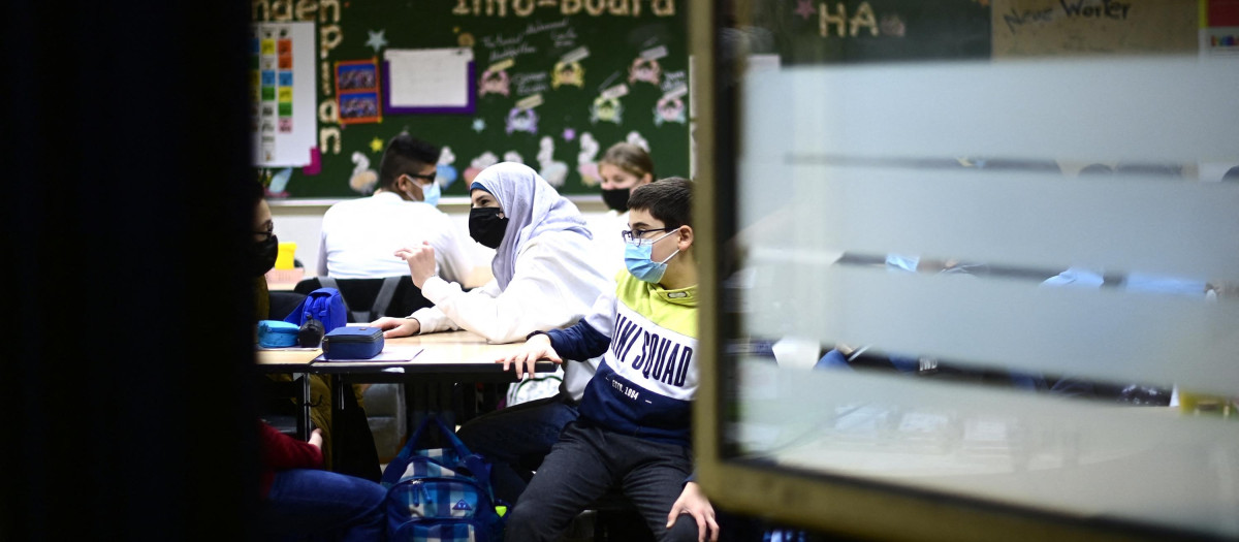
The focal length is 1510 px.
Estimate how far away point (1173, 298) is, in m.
1.956
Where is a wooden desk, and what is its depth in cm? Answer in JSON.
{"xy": [411, 374], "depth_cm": 343.9}
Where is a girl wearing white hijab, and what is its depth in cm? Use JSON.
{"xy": [515, 306], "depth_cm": 367.4}
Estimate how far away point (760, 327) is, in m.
2.122
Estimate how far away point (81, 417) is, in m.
2.171
